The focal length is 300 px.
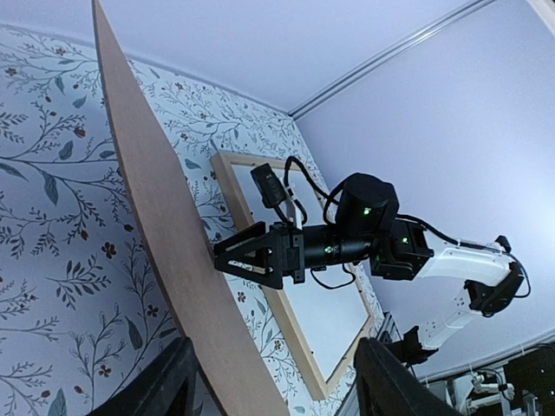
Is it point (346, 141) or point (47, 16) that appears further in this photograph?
point (346, 141)

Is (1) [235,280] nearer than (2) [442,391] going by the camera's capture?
Yes

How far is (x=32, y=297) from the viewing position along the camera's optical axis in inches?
7.36

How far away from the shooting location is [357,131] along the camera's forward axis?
893mm

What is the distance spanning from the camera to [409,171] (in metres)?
0.818

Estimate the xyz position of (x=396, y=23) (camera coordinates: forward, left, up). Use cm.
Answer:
(67.9, -34.3, 50.8)

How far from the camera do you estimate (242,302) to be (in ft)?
1.303

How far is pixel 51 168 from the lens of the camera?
25.1 cm

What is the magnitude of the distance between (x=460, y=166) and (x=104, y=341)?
2.953 ft

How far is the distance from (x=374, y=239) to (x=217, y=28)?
18.09 inches

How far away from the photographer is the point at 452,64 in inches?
28.49

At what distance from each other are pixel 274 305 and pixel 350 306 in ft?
0.914

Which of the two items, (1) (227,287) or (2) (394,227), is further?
(2) (394,227)

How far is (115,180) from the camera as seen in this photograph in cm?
31.7

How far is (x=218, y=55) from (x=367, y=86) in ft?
1.716

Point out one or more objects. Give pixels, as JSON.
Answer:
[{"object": "board", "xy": [169, 226]}]

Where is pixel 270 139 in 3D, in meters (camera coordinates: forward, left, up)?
(0.721, 0.012, 0.158)

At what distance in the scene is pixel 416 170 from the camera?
80.7 centimetres
